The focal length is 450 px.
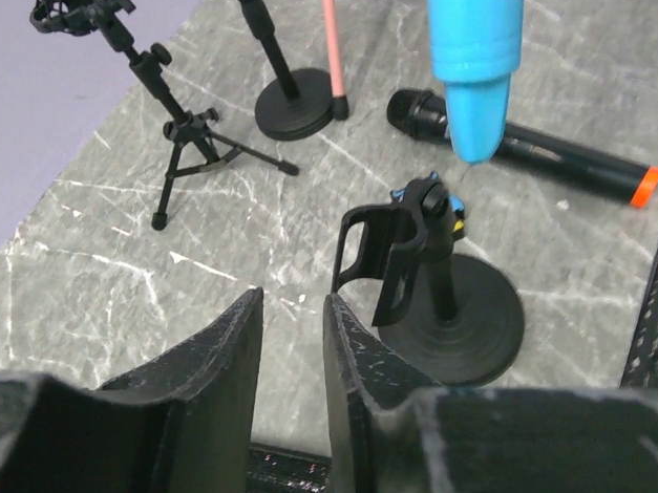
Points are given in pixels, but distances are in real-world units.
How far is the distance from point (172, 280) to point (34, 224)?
0.270 metres

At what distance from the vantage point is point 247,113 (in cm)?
58.1

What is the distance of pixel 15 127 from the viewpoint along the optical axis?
58.3cm

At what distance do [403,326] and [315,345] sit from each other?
0.267 feet

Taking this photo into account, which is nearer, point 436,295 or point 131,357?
point 436,295

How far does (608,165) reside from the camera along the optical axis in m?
0.372

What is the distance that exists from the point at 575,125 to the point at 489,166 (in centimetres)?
8.8

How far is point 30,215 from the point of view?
2.006 ft

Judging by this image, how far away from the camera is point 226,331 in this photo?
105 millimetres

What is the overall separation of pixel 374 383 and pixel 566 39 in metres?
0.537

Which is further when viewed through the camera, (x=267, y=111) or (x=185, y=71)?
(x=185, y=71)

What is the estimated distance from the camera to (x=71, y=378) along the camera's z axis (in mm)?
456

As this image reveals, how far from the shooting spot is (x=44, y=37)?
0.584m

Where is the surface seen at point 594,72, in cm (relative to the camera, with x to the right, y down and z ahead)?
(26.4, -17.3, 45.7)

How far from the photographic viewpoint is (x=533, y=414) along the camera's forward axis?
0.109 feet

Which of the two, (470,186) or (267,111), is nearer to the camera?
(470,186)

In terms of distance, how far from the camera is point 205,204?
52.4cm

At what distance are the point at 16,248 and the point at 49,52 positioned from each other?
0.268m

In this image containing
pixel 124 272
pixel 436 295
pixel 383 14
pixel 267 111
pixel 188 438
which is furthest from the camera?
pixel 383 14

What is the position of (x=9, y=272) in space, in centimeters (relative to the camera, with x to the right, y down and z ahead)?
(-41.5, 3.3, 56.8)

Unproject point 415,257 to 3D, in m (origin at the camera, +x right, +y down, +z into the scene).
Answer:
(0.037, 0.005, 0.201)

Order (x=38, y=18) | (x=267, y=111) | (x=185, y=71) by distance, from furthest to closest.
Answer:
1. (x=185, y=71)
2. (x=267, y=111)
3. (x=38, y=18)

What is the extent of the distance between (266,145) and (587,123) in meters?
0.336
